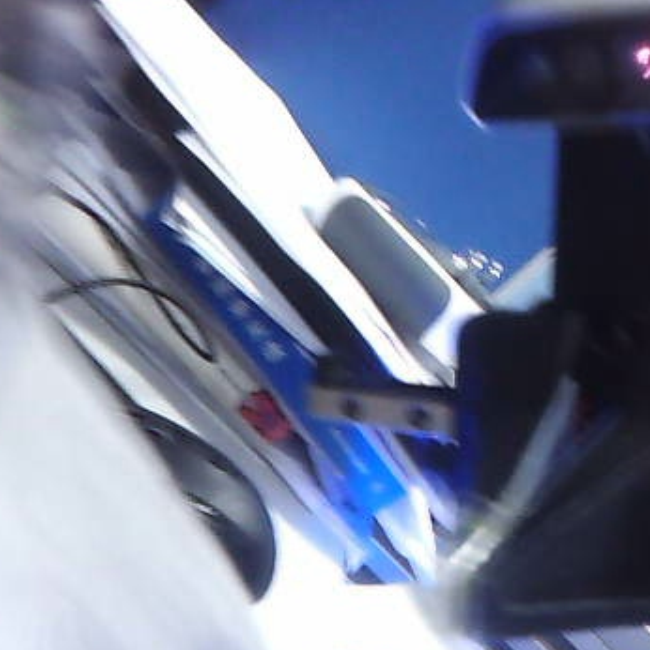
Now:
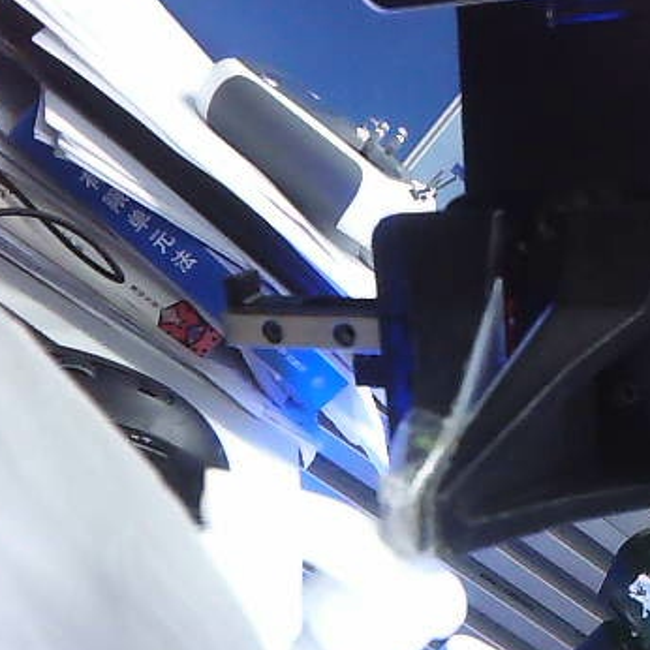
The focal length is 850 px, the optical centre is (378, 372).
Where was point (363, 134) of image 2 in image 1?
[460, 262]
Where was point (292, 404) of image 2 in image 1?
[347, 506]
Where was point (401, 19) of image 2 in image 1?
[511, 166]
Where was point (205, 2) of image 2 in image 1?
[335, 128]
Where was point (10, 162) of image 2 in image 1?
[136, 240]
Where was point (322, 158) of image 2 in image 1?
[417, 278]
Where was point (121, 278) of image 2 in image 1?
[212, 358]
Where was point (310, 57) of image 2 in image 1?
[422, 188]
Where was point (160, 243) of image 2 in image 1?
[254, 332]
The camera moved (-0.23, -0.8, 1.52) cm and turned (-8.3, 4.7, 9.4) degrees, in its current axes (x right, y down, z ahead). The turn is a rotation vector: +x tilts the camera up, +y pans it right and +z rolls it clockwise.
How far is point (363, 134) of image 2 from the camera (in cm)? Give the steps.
Match in image 1: (460, 262)
Lens distortion: small
Corrected for the turn = (460, 262) rotated by (8.3, -4.7, -9.4) degrees = (362, 128)
Disparity in y = 128 - 134 = -6 px, too small to triangulate
Estimated depth ≈ 56.0 cm
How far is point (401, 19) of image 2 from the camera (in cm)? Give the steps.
Match in image 1: (511, 166)
Lens distortion: small
Corrected for the turn = (511, 166) rotated by (8.3, -4.7, -9.4) degrees = (398, 18)
Disparity in x = 398 - 401 = -3 px, too small to triangulate
Estimated depth ≈ 66.6 cm
